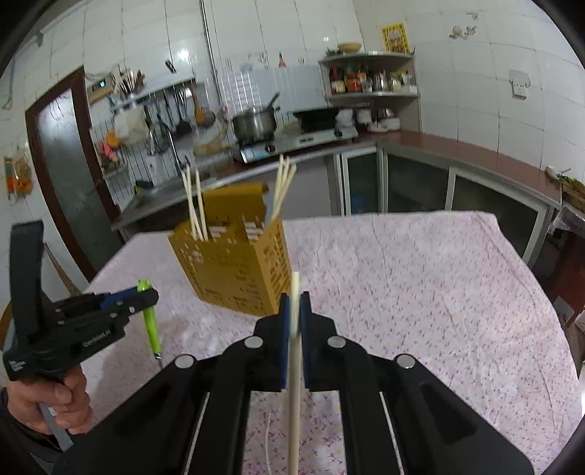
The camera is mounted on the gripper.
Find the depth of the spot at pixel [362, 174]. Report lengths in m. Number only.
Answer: 1.31
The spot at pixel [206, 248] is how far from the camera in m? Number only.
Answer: 0.27
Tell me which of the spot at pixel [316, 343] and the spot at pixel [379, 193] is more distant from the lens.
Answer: spot at pixel [379, 193]
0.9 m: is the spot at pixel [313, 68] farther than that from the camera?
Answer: Yes.
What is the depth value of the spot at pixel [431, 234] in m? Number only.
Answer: 0.39
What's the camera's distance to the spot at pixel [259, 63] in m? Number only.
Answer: 1.23
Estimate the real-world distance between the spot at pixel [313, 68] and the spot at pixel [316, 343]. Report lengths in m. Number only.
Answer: 1.91
